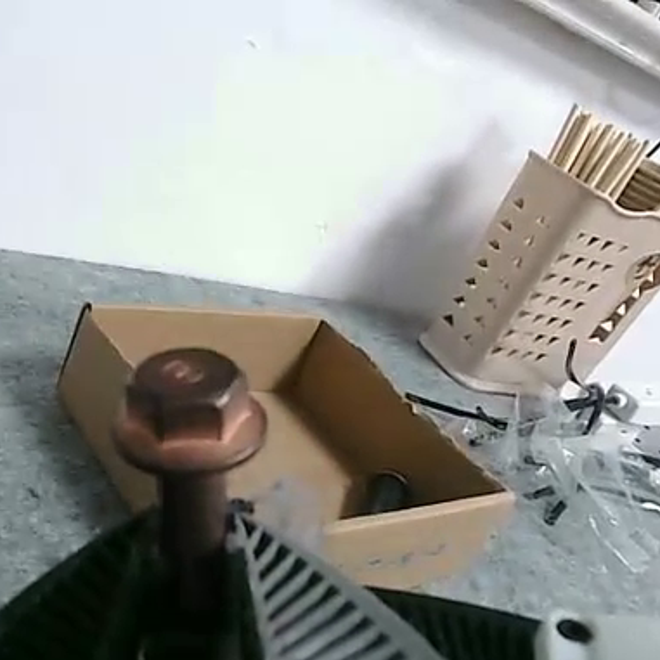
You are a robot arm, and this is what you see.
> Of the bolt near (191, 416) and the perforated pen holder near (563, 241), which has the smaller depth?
the bolt
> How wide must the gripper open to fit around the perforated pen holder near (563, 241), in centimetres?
13.0 centimetres
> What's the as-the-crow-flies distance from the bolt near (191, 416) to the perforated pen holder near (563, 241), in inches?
19.2 inches
